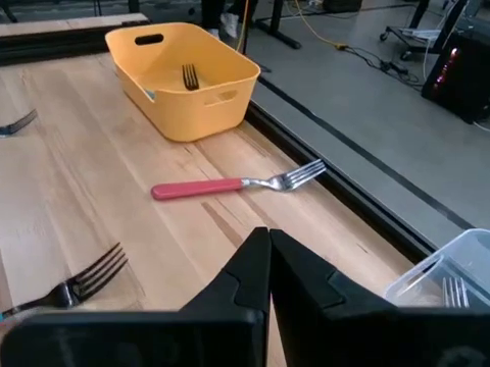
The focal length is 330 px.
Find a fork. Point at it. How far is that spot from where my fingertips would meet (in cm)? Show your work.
Where the fingertips would meet: at (273, 239), depth: about 10.9 cm
Fork: at (288, 181), depth: about 37.5 cm
Forward = object depth - fingertip depth = 37.5 - 10.9 = 26.6 cm
Right of the fingertips: about 4.3 cm
Down from the fingertips: about -2.0 cm
Straight-line distance = sqrt(forward^2 + right^2 + down^2) = sqrt(26.6^2 + 4.3^2 + (-2.0)^2) = 27.0 cm
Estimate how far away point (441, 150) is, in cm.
211.1
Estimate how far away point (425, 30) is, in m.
3.418
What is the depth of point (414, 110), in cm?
248.0
